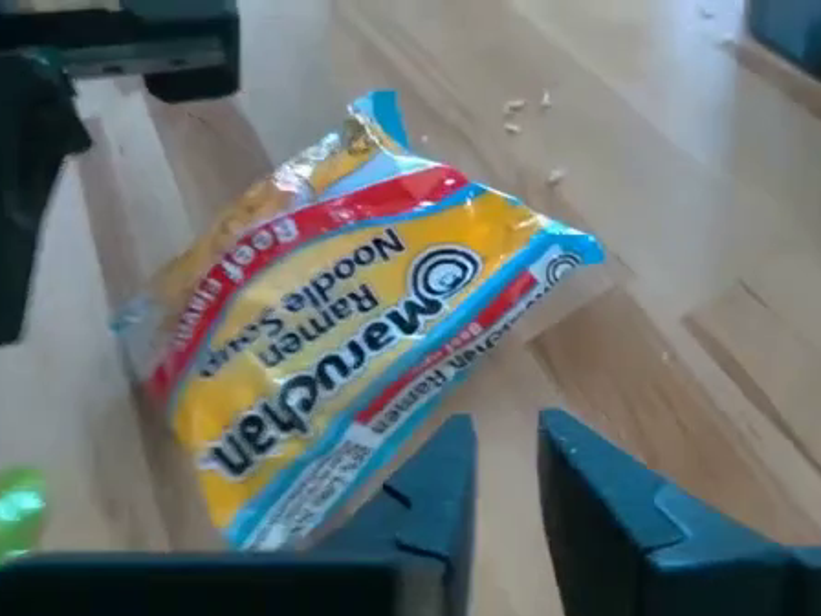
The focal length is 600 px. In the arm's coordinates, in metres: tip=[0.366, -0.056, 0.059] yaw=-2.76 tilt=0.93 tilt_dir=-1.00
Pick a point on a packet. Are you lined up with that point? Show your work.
Packet: pixel (305, 330)
Spot straight below the gripper: (549, 522)
Gap right in the image ≈ -0.062 m
Gap up in the image ≈ 0.047 m
Image right, in the arm's axes = (cos(yaw), sin(yaw)) = (cos(-2.76), sin(-2.76)) = (-0.928, -0.372)
Image up, in the arm's axes = (-sin(yaw), cos(yaw)) = (0.372, -0.928)
Move = gap right × image right + gap up × image up = -0.062 × (-0.928, -0.372) + 0.047 × (0.372, -0.928) = (0.075, -0.021) m
Goal = tip + move = (0.366, -0.056) + (0.075, -0.021) = (0.441, -0.077) m
Distance to move = √(0.075² + (-0.021)²) = 0.078 m
Lined up (within 0.02 m)? 0.078 ≥ 0.02, so no
